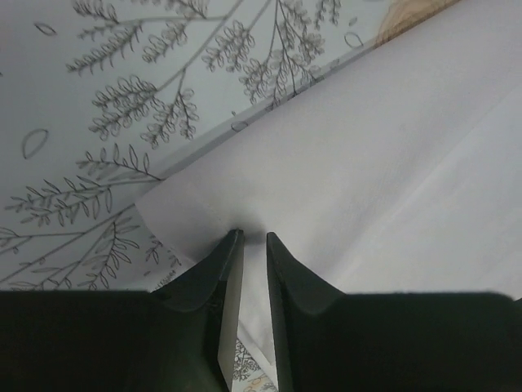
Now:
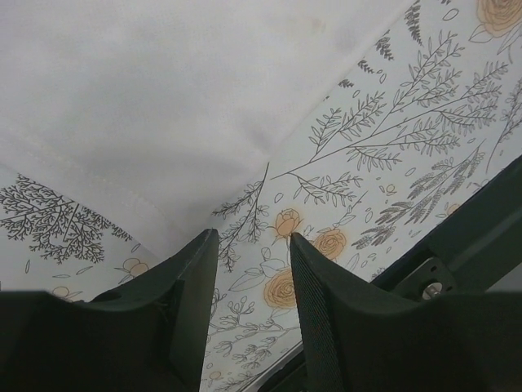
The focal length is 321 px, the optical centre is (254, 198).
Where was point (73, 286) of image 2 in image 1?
out of view
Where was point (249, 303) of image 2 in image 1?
out of view
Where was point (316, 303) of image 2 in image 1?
on the gripper
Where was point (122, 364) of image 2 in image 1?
on the gripper
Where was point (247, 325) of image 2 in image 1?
out of view
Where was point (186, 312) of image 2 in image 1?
on the gripper
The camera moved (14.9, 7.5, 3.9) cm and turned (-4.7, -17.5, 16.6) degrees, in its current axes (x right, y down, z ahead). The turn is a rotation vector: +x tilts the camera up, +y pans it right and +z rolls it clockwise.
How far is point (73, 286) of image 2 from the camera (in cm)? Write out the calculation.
Match in image 1: out of view, so can't triangulate
Depth by eye ≈ 18.0 cm
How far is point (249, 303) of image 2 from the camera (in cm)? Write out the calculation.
Match in image 1: out of view, so can't triangulate
Depth by eye ≈ 22.5 cm
